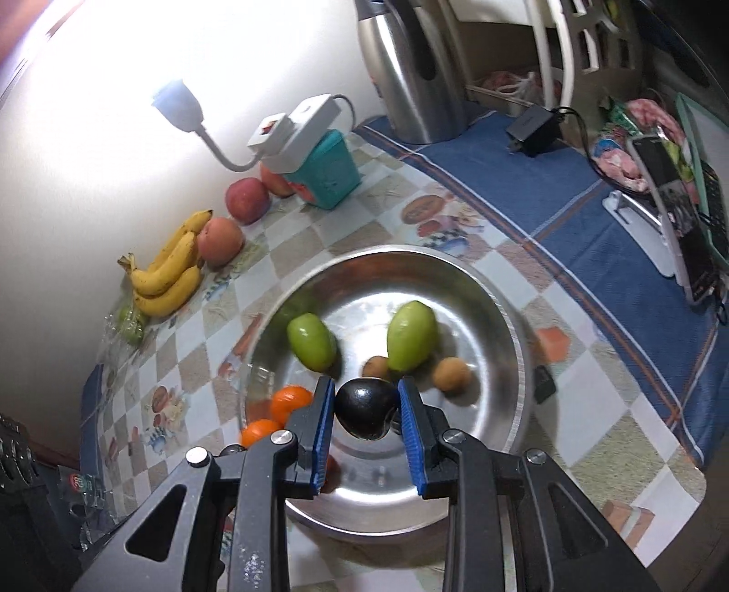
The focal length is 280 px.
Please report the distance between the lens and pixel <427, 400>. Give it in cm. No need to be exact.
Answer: 20 centimetres
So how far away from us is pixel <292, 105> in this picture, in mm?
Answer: 373 millimetres
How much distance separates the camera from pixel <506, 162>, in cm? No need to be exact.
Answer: 27 centimetres
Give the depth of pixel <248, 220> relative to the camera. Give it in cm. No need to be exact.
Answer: 40 centimetres
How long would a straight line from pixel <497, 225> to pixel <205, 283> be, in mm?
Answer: 408 millimetres
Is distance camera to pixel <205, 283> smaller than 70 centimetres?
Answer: yes
